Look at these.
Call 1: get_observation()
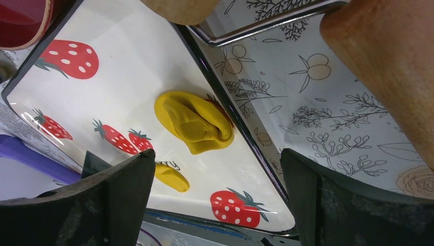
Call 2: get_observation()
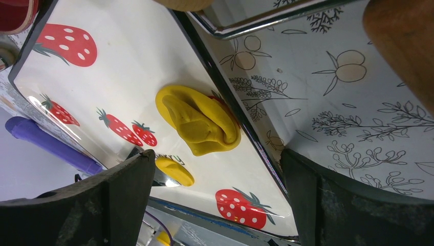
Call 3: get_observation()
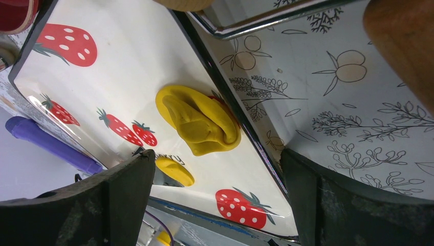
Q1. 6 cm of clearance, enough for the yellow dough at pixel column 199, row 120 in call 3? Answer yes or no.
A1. Yes

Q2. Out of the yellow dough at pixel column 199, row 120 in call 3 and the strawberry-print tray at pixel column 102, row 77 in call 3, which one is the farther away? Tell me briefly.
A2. That's the strawberry-print tray.

